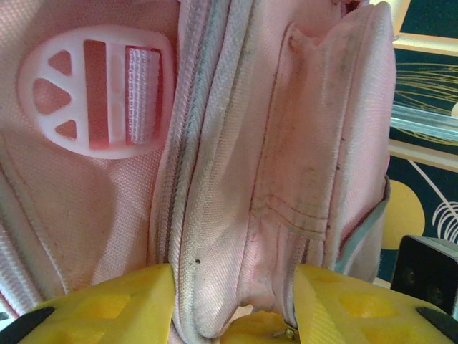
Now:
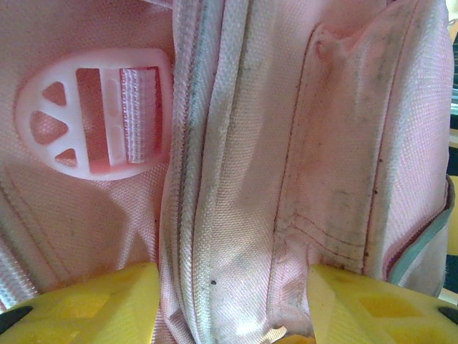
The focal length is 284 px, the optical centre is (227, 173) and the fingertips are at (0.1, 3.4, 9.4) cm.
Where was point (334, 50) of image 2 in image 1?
[304, 46]
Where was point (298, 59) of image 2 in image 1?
[275, 50]
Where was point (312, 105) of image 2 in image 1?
[286, 93]
